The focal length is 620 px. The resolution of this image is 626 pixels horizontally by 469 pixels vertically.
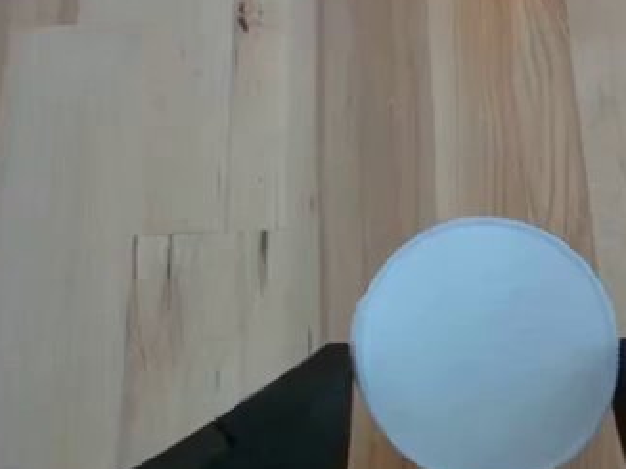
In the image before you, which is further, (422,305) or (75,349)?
(75,349)

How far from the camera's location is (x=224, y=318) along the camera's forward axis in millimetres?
178

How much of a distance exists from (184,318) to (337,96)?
0.259 ft

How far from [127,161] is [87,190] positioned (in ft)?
0.046

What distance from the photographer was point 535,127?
178 millimetres

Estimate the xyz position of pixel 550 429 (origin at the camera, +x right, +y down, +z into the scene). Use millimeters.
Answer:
(39, 32, 95)

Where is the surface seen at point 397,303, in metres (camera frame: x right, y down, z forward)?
(0.014, 0.012, 0.104)

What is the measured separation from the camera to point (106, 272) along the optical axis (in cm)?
18.8

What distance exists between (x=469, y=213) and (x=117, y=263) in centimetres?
10.1

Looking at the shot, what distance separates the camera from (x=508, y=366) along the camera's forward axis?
98mm

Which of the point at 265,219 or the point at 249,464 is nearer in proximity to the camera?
the point at 249,464

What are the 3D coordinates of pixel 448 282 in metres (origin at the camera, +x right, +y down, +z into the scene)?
(0.023, 0.008, 0.103)

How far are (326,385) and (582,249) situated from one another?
0.361 ft

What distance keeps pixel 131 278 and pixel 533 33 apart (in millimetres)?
141

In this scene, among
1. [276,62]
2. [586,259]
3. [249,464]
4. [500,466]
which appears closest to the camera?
[249,464]

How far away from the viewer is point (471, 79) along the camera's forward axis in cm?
18.6

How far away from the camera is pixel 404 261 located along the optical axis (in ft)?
0.346

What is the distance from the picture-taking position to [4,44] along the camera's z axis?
21.5cm

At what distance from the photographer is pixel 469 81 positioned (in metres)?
0.186

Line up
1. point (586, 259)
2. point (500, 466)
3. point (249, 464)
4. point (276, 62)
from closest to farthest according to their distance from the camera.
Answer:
1. point (249, 464)
2. point (500, 466)
3. point (586, 259)
4. point (276, 62)

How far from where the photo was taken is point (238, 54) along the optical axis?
201 mm

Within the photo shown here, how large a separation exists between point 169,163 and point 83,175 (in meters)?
0.026

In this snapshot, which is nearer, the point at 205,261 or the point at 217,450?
the point at 217,450
